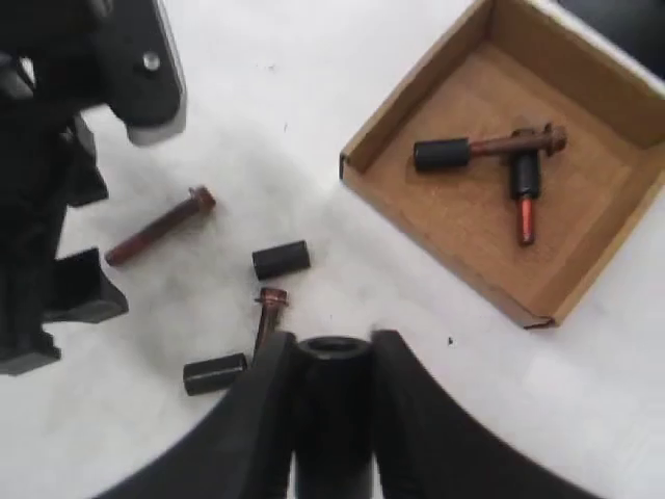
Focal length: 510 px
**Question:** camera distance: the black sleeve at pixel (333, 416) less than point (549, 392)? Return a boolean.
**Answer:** True

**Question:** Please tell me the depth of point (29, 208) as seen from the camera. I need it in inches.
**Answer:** 7.8 inches.

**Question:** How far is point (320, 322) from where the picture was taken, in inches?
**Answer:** 12.3 inches.

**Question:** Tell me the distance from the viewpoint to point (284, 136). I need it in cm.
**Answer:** 34.5 centimeters.

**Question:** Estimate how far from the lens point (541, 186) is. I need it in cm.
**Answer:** 33.6 centimeters.

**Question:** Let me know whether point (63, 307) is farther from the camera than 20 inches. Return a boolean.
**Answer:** False

